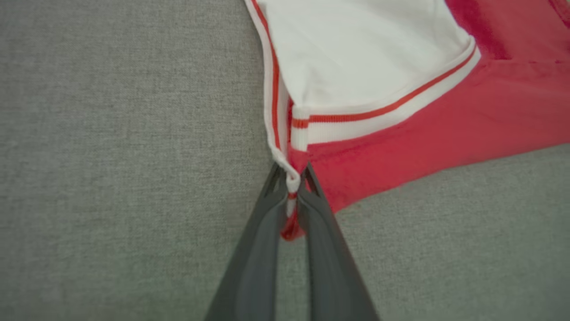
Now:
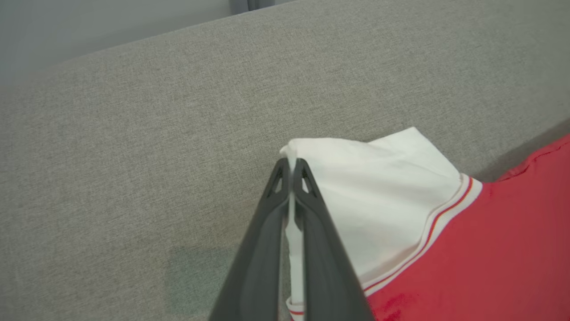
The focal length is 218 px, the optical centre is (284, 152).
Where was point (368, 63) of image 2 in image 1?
out of view
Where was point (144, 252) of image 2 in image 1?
out of view
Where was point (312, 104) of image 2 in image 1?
out of view
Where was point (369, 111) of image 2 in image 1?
out of view
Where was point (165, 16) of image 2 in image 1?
out of view
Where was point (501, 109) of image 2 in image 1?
out of view
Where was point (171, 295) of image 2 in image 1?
out of view
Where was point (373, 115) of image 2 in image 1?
out of view
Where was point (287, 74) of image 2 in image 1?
out of view
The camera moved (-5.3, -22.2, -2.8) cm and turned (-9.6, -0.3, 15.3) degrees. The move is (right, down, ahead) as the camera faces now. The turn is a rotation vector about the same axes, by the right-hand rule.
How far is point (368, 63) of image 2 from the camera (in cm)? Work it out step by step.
Same point in image 1: out of view, so can't triangulate
Estimated depth: about 21.1 cm
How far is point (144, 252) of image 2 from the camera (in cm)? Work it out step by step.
Same point in image 1: out of view, so can't triangulate
Estimated depth: about 15.3 cm
